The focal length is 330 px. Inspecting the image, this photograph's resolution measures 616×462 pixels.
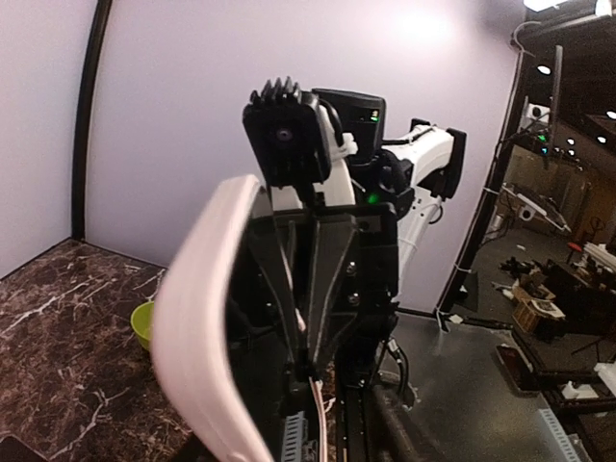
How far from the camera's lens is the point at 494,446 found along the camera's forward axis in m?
0.413

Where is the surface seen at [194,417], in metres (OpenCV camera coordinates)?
(-0.020, 0.035, 0.054)

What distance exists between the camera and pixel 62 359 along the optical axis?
0.397 metres

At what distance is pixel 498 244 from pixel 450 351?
16.802 ft

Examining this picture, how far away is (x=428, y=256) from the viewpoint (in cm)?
75.6

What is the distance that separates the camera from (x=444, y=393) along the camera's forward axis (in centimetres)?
53.4

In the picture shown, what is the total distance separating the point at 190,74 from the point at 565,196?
18.358 feet

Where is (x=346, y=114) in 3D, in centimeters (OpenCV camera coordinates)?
(3.5, -8.7, 23.2)

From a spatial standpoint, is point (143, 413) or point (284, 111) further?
point (143, 413)

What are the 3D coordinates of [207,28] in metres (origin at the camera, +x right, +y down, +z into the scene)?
(-0.206, -0.453, 0.618)

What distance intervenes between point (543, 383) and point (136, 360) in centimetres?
85.4

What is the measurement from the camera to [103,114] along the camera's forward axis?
27.59 inches

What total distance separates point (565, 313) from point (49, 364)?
3.759 metres

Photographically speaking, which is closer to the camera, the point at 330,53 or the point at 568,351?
the point at 330,53

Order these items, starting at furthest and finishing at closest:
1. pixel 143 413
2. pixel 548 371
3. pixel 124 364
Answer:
pixel 548 371, pixel 124 364, pixel 143 413

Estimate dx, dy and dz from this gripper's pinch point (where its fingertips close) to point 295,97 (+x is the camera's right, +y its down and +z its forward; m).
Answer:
(-0.005, -0.114, 0.047)

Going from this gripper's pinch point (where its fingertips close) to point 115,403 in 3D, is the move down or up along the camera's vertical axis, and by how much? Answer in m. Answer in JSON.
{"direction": "down", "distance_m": 0.184}

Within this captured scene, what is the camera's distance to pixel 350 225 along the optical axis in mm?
176

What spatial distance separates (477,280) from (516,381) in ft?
10.262

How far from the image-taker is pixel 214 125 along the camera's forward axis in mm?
692

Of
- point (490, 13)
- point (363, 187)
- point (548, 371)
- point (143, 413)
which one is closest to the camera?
point (363, 187)

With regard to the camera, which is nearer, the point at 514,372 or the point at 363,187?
the point at 363,187

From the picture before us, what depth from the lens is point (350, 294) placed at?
0.188 meters

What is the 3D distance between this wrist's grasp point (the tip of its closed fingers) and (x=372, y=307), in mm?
119

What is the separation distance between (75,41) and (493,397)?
121.6 cm

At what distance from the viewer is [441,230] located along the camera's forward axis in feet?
2.401

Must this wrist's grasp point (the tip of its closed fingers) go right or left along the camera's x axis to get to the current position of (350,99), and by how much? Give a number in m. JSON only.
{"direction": "right", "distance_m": 0.035}
